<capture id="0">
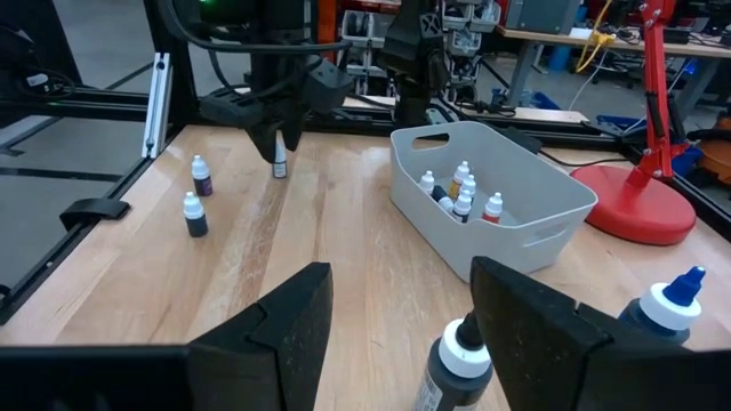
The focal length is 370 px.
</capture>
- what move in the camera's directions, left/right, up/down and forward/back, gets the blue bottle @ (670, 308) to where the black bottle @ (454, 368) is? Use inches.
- Left 5.4 inches; down 0.9 inches; back 1.2 inches.
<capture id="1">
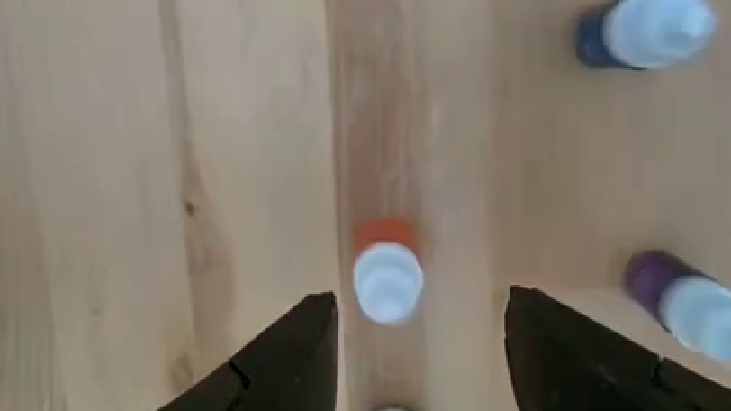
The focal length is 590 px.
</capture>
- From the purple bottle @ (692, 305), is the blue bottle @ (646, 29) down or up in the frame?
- Up.
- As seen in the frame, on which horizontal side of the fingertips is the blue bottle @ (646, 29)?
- Right.
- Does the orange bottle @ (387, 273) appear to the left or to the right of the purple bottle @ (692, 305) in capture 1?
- Left.
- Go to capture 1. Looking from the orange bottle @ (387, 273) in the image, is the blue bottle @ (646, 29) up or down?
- Up.
